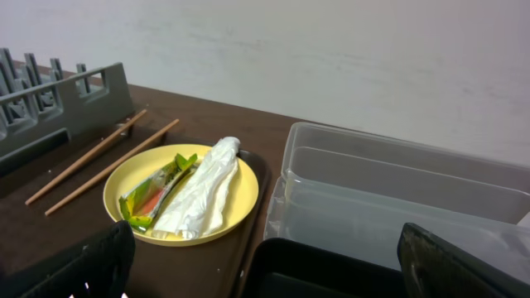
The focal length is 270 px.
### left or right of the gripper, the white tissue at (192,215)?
Should be left.

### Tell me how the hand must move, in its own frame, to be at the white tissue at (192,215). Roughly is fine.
In the gripper's frame, the offset from the fingertips to the white tissue at (192,215) is 8 cm to the left, 11 cm down and 16 cm forward.

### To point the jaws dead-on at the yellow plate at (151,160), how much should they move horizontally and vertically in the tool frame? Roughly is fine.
Shift 16 cm to the left and 11 cm down.

